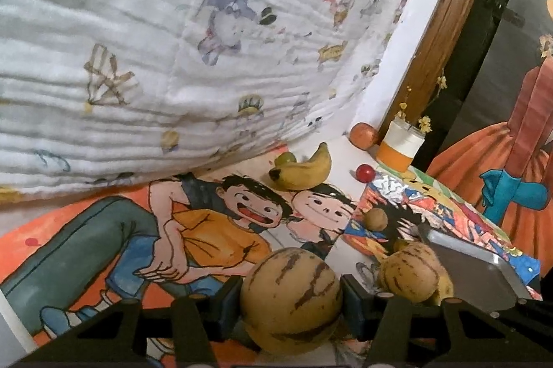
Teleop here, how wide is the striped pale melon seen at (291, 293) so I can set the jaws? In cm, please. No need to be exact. Roughly 5cm.
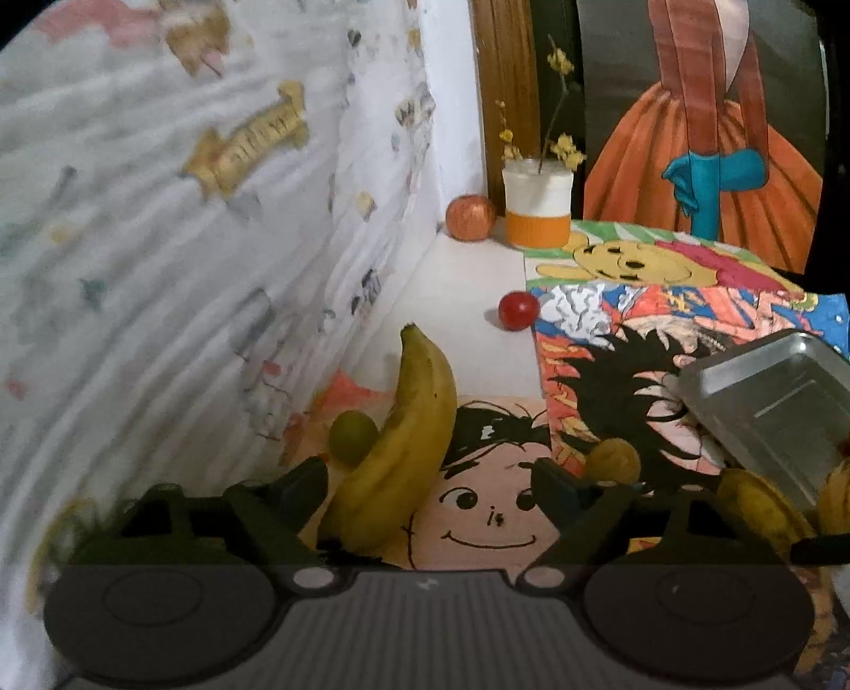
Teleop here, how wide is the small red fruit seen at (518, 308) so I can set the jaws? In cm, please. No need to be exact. Roughly 3cm.
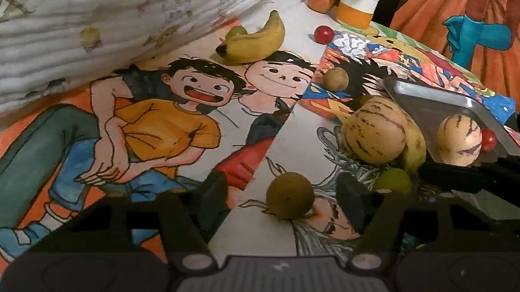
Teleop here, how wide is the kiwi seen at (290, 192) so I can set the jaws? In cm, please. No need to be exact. Roughly 3cm.
